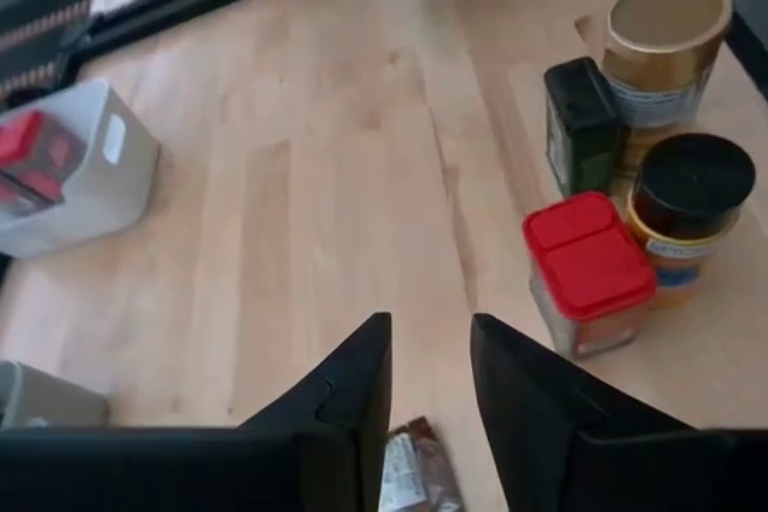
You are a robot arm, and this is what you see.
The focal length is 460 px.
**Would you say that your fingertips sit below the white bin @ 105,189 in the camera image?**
yes

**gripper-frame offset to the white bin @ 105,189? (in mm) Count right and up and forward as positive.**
-276, -29, 331

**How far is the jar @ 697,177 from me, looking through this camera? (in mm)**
198

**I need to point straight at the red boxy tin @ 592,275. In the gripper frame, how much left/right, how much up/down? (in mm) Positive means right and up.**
89, -27

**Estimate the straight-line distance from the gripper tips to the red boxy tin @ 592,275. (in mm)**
145

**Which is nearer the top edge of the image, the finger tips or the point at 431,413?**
the finger tips

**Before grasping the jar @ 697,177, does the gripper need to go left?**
no

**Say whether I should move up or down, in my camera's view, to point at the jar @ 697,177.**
up

